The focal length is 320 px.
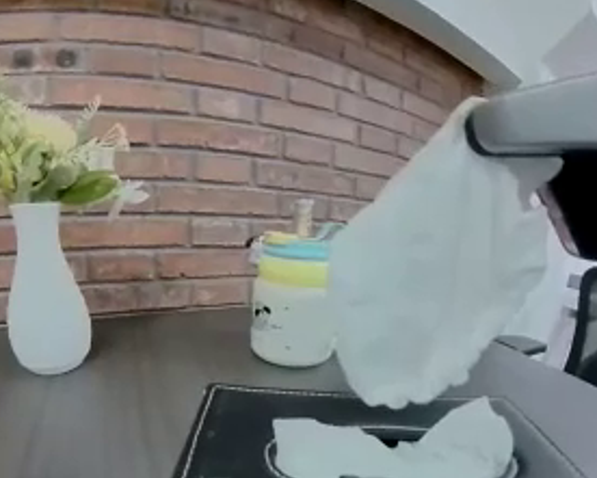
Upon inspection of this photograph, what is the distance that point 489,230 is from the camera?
0.468 feet

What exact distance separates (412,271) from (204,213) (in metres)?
0.519

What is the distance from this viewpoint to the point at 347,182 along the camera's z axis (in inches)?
29.96

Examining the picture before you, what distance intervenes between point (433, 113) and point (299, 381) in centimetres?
81.6

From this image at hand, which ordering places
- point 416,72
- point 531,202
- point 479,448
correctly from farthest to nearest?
1. point 416,72
2. point 531,202
3. point 479,448

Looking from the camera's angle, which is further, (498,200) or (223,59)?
(223,59)

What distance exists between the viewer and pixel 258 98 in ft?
2.091

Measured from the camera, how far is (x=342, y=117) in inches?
29.03

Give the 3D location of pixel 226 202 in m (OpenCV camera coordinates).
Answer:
(-0.137, -0.073, 0.627)

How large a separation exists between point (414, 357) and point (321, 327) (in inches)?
10.43

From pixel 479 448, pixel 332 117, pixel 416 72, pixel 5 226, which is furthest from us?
pixel 416 72

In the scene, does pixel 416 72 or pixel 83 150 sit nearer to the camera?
pixel 83 150

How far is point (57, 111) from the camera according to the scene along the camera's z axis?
1.528 ft

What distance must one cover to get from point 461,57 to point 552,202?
34.49 inches

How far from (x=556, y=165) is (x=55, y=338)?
47.0 centimetres

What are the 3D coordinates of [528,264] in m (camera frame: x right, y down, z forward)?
(0.108, 0.007, 0.138)

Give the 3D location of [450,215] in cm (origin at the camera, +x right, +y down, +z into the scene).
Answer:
(6.9, -1.3, 14.4)

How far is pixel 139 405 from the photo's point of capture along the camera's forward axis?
0.932 ft

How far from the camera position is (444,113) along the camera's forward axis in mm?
901

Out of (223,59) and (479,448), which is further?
(223,59)

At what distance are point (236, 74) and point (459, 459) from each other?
0.670 m

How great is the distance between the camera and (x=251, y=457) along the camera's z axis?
12.0 cm

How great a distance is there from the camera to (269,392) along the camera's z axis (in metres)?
0.175
